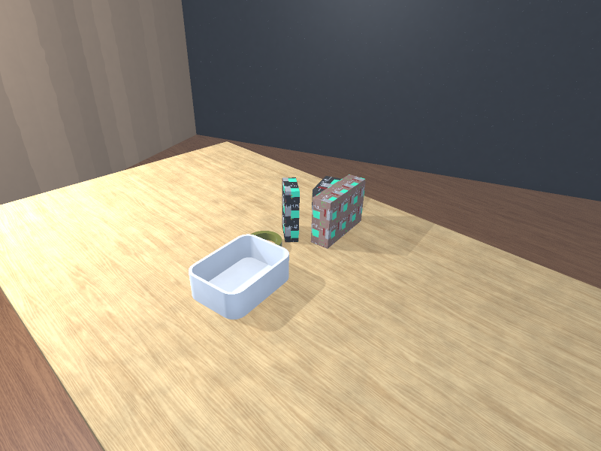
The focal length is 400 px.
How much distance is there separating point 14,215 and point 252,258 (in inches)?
32.49

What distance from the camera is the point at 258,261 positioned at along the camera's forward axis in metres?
1.125

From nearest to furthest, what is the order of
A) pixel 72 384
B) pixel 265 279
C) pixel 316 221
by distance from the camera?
1. pixel 72 384
2. pixel 265 279
3. pixel 316 221

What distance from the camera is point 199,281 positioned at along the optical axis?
3.075 feet

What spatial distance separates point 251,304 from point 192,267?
0.549ft

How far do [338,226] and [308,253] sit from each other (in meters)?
0.124

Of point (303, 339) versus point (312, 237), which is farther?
point (312, 237)

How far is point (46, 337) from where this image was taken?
2.859ft

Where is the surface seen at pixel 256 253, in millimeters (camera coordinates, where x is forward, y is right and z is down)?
(1122, -122, 78)

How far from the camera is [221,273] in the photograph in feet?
3.525

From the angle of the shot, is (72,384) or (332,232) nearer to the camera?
(72,384)

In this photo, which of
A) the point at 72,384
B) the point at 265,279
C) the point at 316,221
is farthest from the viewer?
the point at 316,221

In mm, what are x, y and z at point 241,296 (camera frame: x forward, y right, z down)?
(907, -132, 159)

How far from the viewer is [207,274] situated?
1032 millimetres

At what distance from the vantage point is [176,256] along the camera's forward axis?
114.0 centimetres

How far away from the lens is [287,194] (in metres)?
1.133

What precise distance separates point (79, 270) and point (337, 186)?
0.750 m

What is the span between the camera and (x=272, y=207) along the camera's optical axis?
1.407 meters

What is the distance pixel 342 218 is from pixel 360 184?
0.123 m

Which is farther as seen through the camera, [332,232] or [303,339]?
[332,232]

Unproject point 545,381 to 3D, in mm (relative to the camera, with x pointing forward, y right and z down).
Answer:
(803, 486, 309)

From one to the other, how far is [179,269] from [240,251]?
0.171m

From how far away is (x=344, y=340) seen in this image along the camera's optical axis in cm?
88.5
